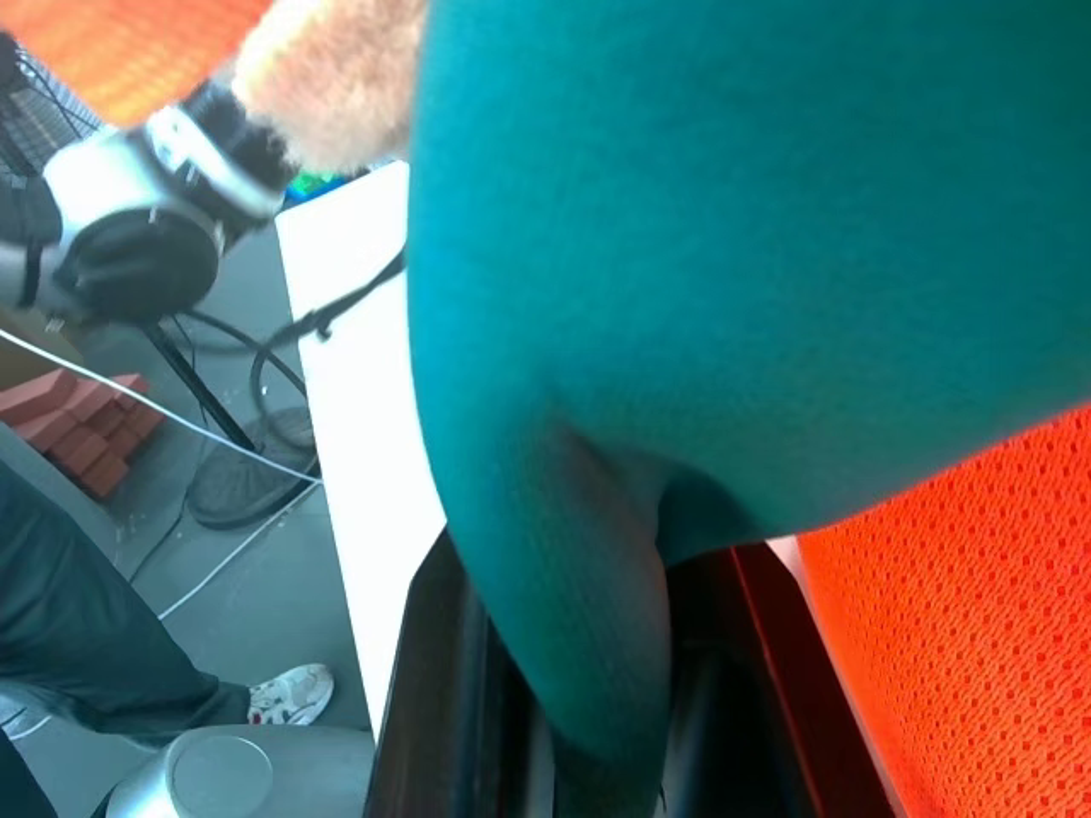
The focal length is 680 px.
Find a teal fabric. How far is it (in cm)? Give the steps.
Location: (597, 680)
Edge pixels: (418, 408), (1069, 408)
Span in the image = 1069 - 418 = 651 px
Actual span ≈ 5.5 cm
Distance from the camera = focal length · actual span / span in the image = 680 · 5.5 / 651 = 5.7 cm
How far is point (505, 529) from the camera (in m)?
0.06
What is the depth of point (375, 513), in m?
0.34
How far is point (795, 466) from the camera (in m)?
0.06
